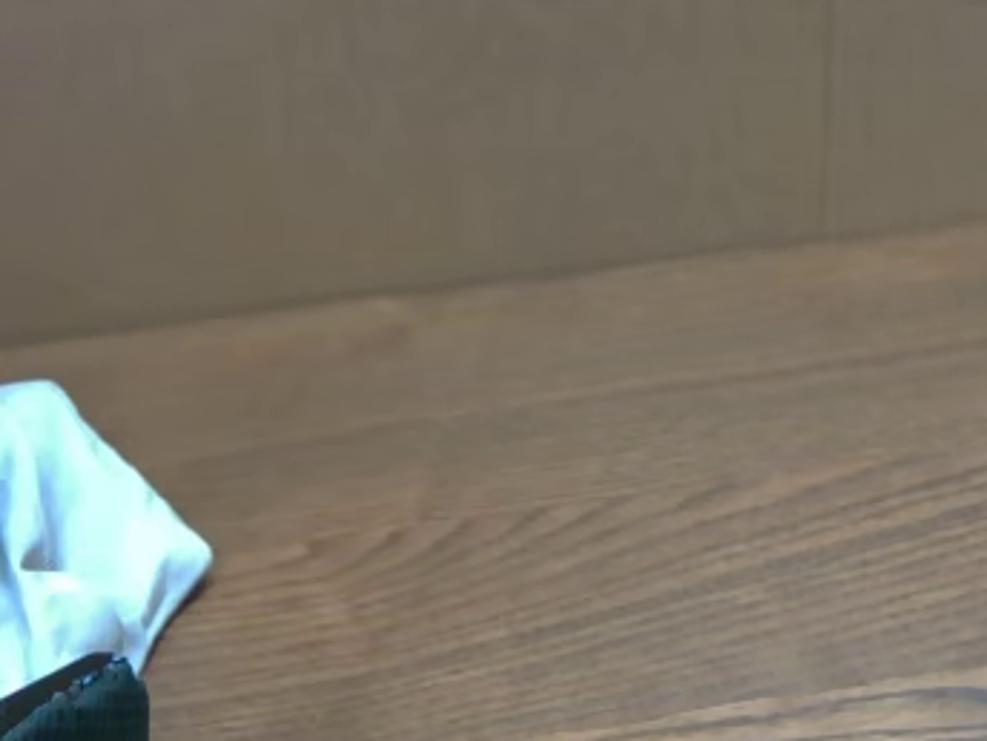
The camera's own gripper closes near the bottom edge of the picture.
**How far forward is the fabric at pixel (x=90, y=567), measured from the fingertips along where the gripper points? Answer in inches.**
8.0 inches

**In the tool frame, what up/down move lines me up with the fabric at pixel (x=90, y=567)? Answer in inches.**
Down: 5.4 inches

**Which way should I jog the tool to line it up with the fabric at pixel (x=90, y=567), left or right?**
Left

